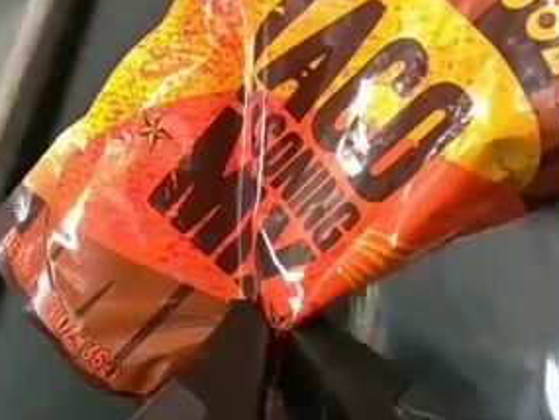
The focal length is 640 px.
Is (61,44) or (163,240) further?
(61,44)

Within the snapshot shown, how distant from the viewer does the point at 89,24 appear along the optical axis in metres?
0.43

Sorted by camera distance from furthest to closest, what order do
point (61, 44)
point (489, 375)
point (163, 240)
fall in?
point (61, 44) → point (489, 375) → point (163, 240)

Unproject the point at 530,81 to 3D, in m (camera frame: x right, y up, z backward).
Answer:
(0.034, 0.018, -0.091)

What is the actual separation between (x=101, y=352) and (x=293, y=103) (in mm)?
54

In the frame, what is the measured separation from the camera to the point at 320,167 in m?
0.10

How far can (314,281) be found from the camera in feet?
0.31

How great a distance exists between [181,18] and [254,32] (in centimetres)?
1.5

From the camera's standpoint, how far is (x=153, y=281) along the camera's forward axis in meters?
0.10

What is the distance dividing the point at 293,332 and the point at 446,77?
42mm

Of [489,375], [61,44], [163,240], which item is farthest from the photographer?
[61,44]

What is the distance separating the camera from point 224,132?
105 millimetres

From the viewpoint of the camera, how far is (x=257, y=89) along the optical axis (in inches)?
4.05

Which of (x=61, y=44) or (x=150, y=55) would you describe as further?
(x=61, y=44)

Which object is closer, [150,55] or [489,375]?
[150,55]

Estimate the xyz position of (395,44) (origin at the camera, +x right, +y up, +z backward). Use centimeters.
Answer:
(1.7, 2.5, -9.7)

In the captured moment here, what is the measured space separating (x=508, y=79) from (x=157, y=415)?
6.5cm

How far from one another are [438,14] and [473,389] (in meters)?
0.24

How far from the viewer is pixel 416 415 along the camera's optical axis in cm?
6.8

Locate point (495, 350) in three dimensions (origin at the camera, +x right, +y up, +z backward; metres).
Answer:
(0.097, -0.064, -0.300)

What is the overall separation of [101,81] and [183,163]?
335 mm

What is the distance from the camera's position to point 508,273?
311mm

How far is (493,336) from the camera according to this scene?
0.992 ft
